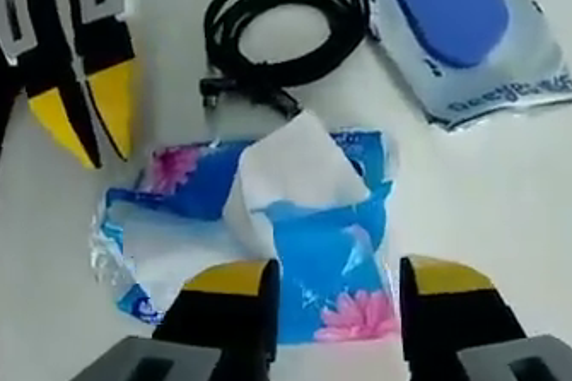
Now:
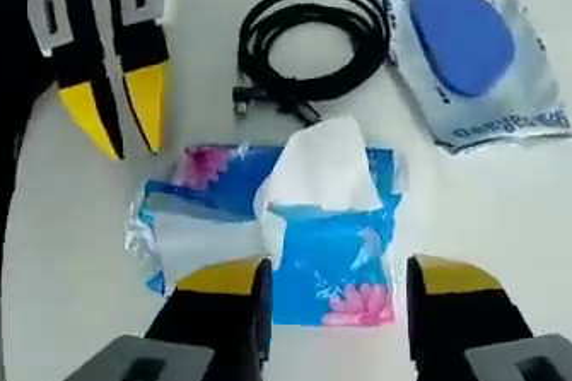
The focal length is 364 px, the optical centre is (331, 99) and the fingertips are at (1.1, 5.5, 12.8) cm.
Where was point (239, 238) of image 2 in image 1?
[220, 245]
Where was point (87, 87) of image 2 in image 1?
[56, 94]
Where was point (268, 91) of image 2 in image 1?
[239, 81]
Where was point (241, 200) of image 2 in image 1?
[213, 203]
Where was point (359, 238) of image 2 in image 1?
[348, 237]
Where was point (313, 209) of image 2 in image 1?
[294, 208]
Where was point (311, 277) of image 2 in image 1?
[298, 290]
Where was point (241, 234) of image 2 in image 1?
[220, 241]
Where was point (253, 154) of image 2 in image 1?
[223, 151]
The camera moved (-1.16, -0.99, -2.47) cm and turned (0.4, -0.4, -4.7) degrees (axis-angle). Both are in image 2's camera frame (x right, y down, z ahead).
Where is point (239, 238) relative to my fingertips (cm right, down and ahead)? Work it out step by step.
In image 1: (220, 245)
Lens distortion: too large to triangulate
Depth by eye ≈ 15.7 cm
Right of the camera ≈ -4.3 cm
Down from the camera ≈ 6.5 cm
Offset = (right, down, depth) − fingertips = (-4.3, 6.5, 15.7) − (1.1, 5.5, 12.8) = (-5.4, 1.0, 2.9) cm
Between the fingers? no
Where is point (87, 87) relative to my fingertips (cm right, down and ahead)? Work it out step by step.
In image 1: (56, 94)
Lens distortion: too large to triangulate
Depth by eye ≈ 16.1 cm
Right of the camera ≈ -12.9 cm
Down from the camera ≈ -0.6 cm
Offset = (right, down, depth) − fingertips = (-12.9, -0.6, 16.1) − (1.1, 5.5, 12.8) = (-14.0, -6.1, 3.3) cm
Between the fingers? no
